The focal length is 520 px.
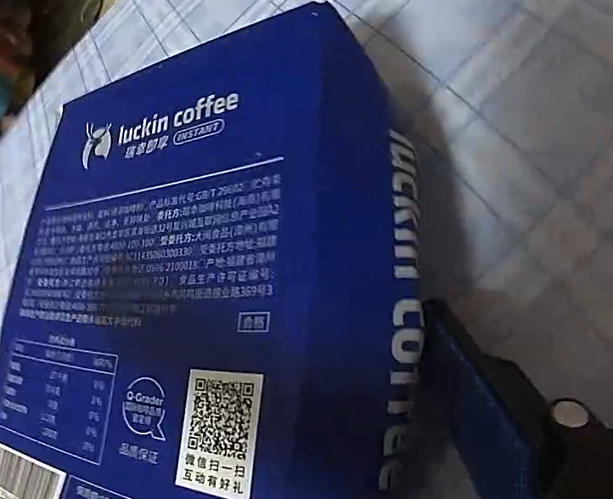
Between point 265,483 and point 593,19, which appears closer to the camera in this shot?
point 265,483

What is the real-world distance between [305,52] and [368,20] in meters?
0.063

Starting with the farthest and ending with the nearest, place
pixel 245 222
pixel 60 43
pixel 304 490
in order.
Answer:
pixel 60 43 > pixel 245 222 > pixel 304 490

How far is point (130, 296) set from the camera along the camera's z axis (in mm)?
125

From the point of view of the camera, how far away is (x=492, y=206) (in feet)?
0.417

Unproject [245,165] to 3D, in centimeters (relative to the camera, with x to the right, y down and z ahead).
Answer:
(-1.4, -1.9, 11.7)

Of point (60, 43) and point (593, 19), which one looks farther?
point (60, 43)

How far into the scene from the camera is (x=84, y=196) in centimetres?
14.7

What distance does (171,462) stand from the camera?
104mm

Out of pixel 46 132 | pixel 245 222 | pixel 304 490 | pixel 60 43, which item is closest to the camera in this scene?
pixel 304 490

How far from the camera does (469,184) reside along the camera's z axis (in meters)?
0.132

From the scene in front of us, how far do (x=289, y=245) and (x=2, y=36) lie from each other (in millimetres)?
362

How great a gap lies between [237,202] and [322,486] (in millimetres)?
63

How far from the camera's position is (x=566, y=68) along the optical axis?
12.4cm

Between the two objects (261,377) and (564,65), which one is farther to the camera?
(564,65)

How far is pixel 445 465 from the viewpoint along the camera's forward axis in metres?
0.113

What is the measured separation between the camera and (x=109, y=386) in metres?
0.119

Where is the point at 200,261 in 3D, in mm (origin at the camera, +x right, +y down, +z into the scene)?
(-24, 3, 116)

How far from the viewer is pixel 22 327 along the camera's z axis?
14.3cm

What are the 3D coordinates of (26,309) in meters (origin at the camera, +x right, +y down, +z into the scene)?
(-0.085, 0.021, 0.144)

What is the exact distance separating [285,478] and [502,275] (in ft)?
0.221

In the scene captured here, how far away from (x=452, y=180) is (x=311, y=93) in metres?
0.047

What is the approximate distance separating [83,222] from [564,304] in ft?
0.428
